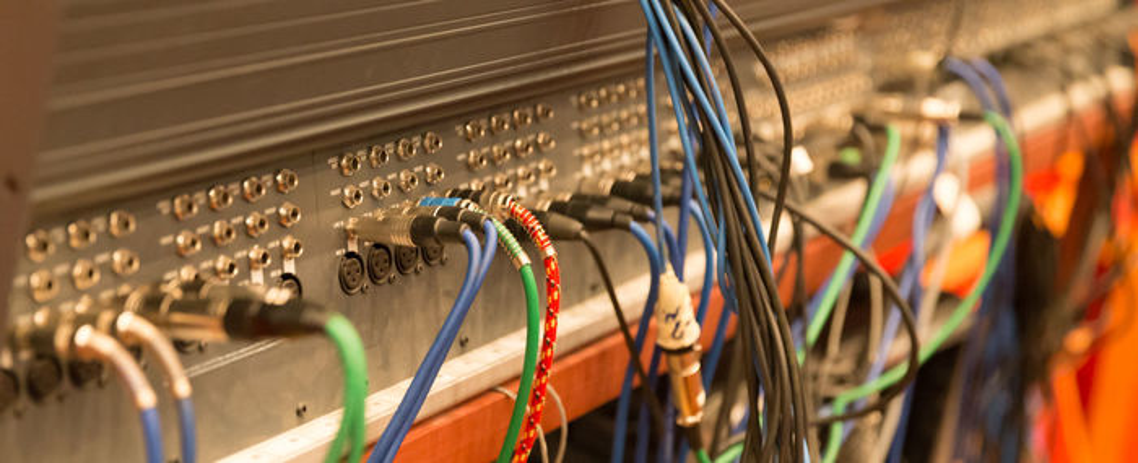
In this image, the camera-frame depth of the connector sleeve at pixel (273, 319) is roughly 68.2 centimetres.
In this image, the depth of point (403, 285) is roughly 82.3 centimetres.
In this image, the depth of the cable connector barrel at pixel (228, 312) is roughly 69.1 centimetres.
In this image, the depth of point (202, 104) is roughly 69.7 centimetres.
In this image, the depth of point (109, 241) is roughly 70.0 centimetres.
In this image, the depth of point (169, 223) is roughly 71.9 centimetres.
